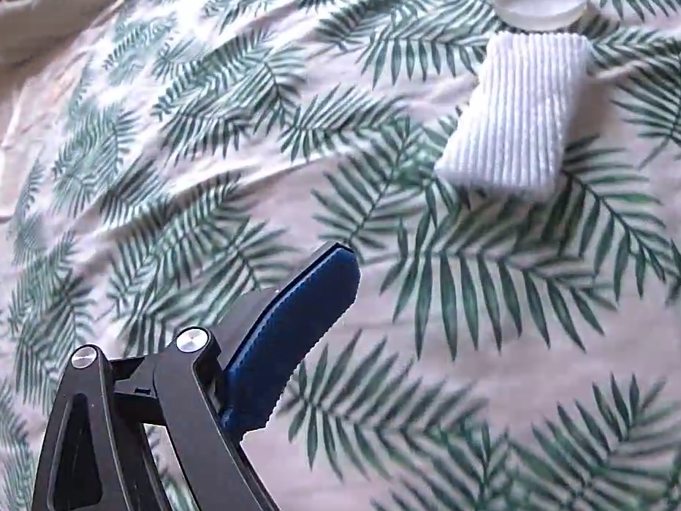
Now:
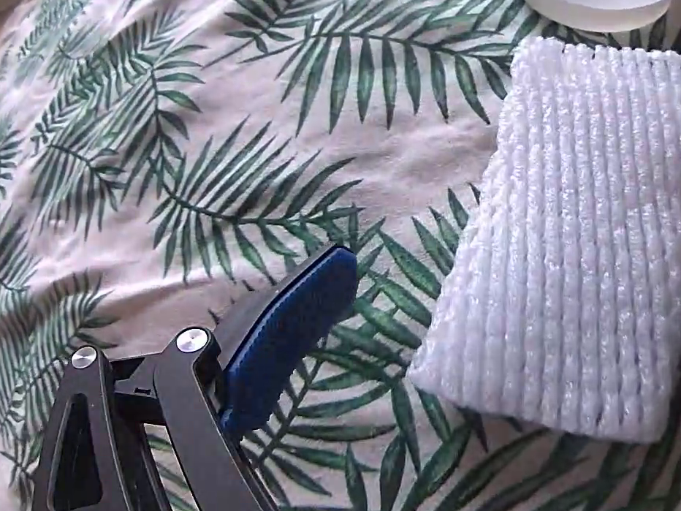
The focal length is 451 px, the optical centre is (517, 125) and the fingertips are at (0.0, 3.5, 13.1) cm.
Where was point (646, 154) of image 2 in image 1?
[549, 78]
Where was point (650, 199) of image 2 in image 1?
[549, 97]
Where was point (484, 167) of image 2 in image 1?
[472, 93]
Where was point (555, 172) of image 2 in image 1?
[504, 91]
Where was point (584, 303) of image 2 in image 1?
[514, 140]
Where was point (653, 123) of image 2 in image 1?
[554, 65]
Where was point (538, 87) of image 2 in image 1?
[499, 54]
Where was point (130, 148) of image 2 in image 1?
[257, 105]
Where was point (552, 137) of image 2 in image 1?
[504, 75]
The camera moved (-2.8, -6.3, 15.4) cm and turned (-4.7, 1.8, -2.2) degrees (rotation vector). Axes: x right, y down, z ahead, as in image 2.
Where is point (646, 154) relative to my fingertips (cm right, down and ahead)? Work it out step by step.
Match in image 1: (549, 78)
Lens distortion: small
Without the rotation = (549, 78) rotated by (4.7, -1.8, 2.2) degrees = (538, 41)
Shift in y = 41 − 154 = -113 px
Pixels from centre = 41 − 125 = -84 px
Depth = (focal length × move down − pixels from centre × move ahead) ÷ shift = (451 × (-6.3) − (-84) × 15.4) ÷ (-113) = (-2841.3 − (-1293.6)) ÷ (-113) = -1547.7 ÷ (-113) = 13.7 cm
Right of the camera = (x − centre x) × depth ÷ focal length = (646 − 517) × 13.7 ÷ 451 = 3.9 cm
Down from the camera = (y − centre y) × depth ÷ focal length = (154 − 125) × 13.7 ÷ 451 = 0.9 cm
From the fingertips = (right, down, depth) − fingertips = (3.9, 0.9, 13.7) − (0.0, 3.5, 13.1) = (3.9, -2.6, 0.6) cm
Between the fingers? no
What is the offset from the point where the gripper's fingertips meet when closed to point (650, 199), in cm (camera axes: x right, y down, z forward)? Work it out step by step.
Match in image 1: (549, 97)
Lens distortion: small
Without the rotation = (549, 97) rotated by (4.7, -1.8, 2.2) degrees = (537, 61)
Shift in y = 61 − 199 = -138 px
Pixels from centre = 61 − 125 = -64 px
Depth = (focal length × move down − pixels from centre × move ahead) ÷ shift = (451 × (-6.3) − (-64) × 15.4) ÷ (-138) = (-2841.3 − (-985.6)) ÷ (-138) = -1855.7 ÷ (-138) = 13.4 cm
Right of the camera ≈ 4.1 cm
Down from the camera ≈ 2.3 cm
From the fingertips = (right, down, depth) − fingertips = (4.1, 2.3, 13.4) − (0.0, 3.5, 13.1) = (4.1, -1.2, 0.3) cm
Between the fingers? maybe
